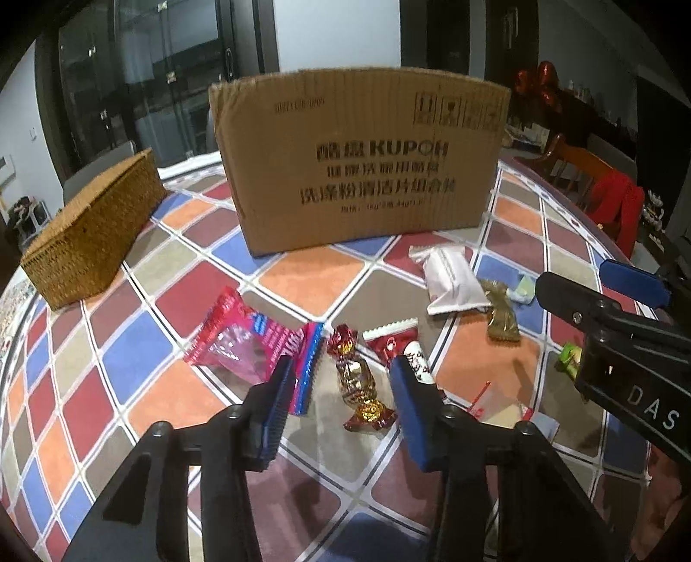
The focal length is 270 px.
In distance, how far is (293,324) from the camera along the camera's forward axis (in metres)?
0.18

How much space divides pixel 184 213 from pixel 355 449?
351mm

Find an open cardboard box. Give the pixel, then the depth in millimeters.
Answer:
(359,160), 175 millimeters

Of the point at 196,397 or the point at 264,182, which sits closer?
the point at 196,397

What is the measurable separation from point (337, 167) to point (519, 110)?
2764 mm

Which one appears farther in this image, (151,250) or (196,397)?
(151,250)

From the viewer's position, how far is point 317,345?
0.15m

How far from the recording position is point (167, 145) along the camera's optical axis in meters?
1.11

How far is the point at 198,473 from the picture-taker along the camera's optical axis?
4.35 inches

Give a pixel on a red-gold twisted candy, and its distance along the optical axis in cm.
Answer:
(359,385), 13.1 cm

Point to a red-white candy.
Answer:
(410, 352)

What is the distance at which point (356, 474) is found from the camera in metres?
0.11

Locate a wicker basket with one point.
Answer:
(95,234)

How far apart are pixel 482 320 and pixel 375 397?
0.10 m

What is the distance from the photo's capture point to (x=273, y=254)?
230 millimetres

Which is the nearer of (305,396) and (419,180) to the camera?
(305,396)

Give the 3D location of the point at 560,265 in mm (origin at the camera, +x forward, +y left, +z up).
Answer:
(209, -231, 30)

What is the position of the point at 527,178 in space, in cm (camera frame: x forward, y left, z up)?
(35.6, -33.1, 20.6)

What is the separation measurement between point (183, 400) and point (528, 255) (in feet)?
1.06

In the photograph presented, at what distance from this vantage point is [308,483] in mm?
111

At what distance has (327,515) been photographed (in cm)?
9.9

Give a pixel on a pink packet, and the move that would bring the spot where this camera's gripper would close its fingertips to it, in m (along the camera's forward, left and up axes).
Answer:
[246,337], offset (0.008, 0.052, 0.011)
